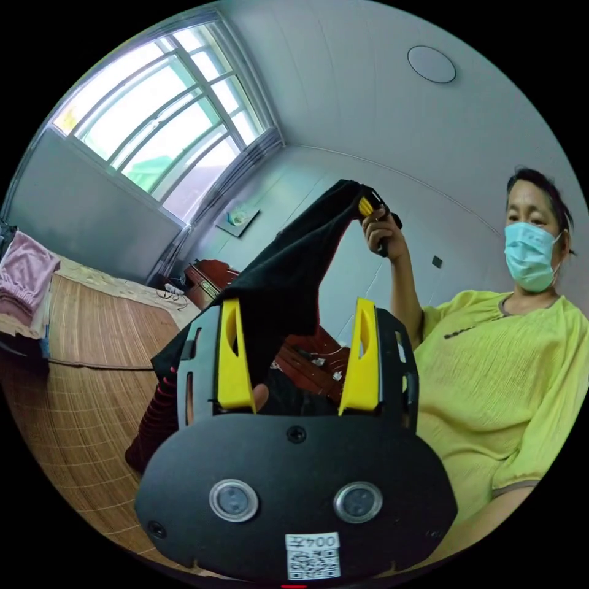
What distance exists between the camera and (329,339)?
1.840m

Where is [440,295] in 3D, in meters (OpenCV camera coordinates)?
(1.641, -0.057, 1.582)

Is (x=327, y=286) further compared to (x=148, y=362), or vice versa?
(x=327, y=286)

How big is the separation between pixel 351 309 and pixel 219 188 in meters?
2.855

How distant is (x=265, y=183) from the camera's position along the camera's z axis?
264.4 cm

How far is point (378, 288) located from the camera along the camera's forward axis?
1837mm

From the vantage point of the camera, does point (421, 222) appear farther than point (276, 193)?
No

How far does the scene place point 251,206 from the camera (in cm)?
257.8

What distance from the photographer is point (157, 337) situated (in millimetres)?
1004

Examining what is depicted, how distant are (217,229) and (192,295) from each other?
4.295ft

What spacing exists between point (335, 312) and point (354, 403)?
192.7cm

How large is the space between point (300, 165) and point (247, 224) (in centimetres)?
146.9

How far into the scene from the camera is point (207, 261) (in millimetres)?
2408

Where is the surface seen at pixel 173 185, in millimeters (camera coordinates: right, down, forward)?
(-1840, -1711, 1851)

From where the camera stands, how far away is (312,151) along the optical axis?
8.350 ft

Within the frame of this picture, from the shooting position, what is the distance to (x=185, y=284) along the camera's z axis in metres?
2.264

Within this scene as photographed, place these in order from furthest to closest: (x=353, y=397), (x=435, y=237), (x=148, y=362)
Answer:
(x=435, y=237) → (x=148, y=362) → (x=353, y=397)

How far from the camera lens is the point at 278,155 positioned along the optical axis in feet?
9.002

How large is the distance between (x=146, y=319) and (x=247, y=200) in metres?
2.480

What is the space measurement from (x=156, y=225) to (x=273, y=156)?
254.6cm

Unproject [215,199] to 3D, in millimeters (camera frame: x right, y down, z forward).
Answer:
(-1409, -1748, 2507)

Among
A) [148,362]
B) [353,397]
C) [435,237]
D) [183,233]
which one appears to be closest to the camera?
[353,397]

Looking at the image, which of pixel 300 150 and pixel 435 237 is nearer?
pixel 435 237
